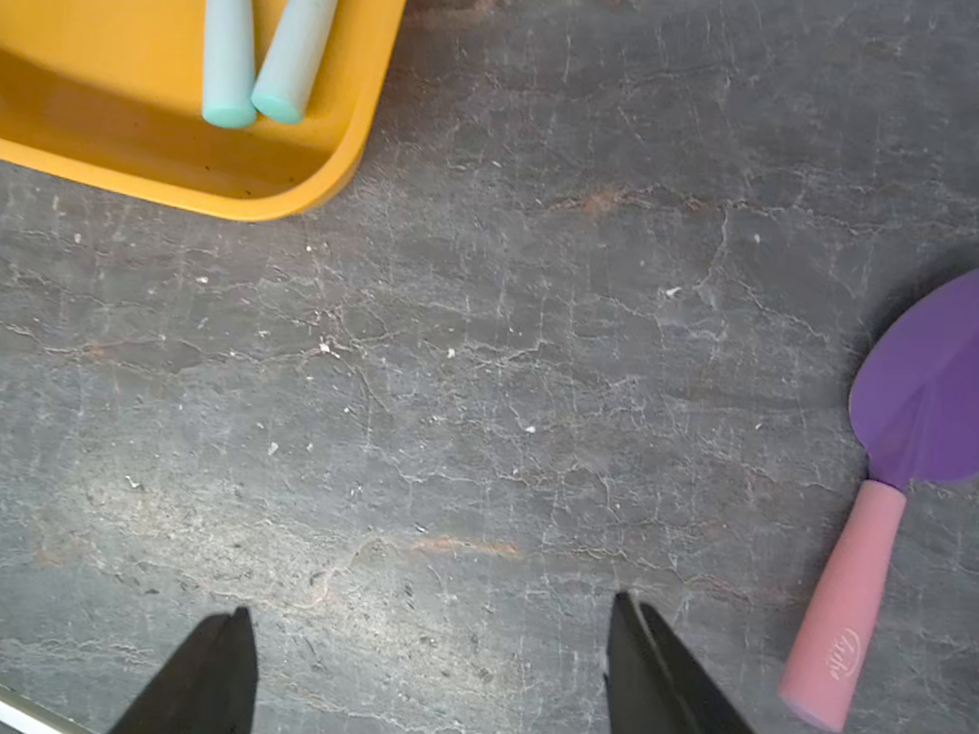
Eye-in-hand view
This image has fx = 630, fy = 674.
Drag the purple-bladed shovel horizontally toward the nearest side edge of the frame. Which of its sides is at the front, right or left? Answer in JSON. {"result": "right"}
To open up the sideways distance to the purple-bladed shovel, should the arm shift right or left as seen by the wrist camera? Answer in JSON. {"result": "left"}
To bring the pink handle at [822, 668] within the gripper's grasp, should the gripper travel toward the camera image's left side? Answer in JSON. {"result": "no"}
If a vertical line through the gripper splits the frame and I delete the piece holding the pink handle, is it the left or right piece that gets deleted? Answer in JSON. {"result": "right"}
